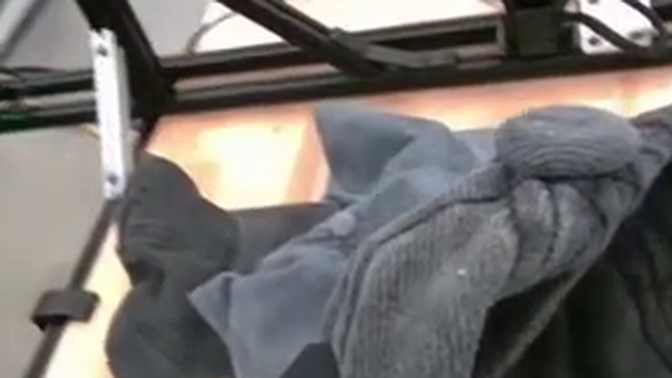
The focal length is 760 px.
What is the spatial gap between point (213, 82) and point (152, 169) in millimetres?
191

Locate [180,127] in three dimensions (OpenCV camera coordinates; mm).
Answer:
(-157, -61, 752)

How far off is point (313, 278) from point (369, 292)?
344 millimetres

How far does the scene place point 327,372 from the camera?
93 mm

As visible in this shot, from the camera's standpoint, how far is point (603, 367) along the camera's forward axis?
0.580 feet

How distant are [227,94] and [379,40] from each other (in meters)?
0.155

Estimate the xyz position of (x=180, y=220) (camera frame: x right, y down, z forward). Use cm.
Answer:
(-11.6, 2.4, 55.4)

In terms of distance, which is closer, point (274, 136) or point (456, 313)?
point (456, 313)

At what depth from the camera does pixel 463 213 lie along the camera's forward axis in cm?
11.0

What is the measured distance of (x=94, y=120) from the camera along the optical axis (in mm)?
807

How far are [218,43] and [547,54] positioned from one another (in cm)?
35.2

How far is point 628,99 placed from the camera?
0.614 meters

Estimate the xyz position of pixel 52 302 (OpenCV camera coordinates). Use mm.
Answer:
(-239, 95, 612)

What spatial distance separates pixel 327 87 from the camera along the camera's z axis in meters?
0.706

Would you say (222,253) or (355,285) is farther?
(222,253)

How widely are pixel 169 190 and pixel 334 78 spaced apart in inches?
8.07

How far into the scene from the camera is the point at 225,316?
470 millimetres

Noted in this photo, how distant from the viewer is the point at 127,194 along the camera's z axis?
0.585m

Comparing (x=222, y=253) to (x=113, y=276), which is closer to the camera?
(x=222, y=253)

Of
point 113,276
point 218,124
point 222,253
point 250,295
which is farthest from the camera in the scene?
point 218,124

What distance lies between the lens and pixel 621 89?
62.4 centimetres

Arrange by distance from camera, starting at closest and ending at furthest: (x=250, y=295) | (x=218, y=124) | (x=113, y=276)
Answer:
1. (x=250, y=295)
2. (x=113, y=276)
3. (x=218, y=124)

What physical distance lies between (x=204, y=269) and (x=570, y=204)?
426 millimetres
